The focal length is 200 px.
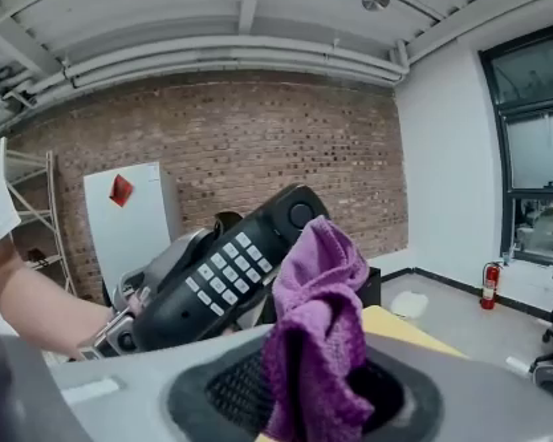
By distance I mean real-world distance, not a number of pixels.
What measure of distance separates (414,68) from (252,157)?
2.255 metres

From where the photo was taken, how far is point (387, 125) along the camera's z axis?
7.118 feet

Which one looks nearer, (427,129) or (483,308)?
(483,308)

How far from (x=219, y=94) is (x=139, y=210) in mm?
1342

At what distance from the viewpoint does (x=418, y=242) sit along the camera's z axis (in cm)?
219.8

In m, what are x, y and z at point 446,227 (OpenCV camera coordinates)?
(1.897, 0.056, 1.763)

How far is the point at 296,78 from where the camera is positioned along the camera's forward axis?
1925mm

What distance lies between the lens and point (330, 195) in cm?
209.5

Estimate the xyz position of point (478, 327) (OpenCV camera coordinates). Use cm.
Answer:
(165.9, 89.5, 102.8)

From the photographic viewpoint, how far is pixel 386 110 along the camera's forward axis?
85.04 inches

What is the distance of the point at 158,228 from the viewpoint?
1200 millimetres

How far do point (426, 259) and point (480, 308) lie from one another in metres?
0.950

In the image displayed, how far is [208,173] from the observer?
72.19 inches

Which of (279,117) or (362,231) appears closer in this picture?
(279,117)

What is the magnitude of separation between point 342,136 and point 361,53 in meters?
0.896

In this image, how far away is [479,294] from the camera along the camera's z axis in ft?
4.431

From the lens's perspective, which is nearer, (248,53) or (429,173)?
(248,53)

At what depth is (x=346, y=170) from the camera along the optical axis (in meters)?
2.109

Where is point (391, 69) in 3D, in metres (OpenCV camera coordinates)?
(1.206, -1.717, 1.693)

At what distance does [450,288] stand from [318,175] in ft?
6.587

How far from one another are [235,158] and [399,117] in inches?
85.14
